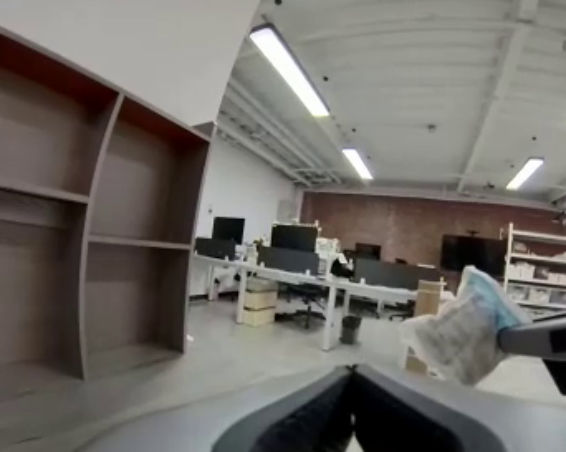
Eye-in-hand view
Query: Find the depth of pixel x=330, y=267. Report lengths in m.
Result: approximately 2.50m
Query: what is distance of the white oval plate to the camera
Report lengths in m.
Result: not in this picture
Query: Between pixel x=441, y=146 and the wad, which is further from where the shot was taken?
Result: pixel x=441, y=146
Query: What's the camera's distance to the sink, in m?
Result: no sink in view
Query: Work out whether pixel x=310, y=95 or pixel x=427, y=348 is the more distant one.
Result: pixel x=310, y=95
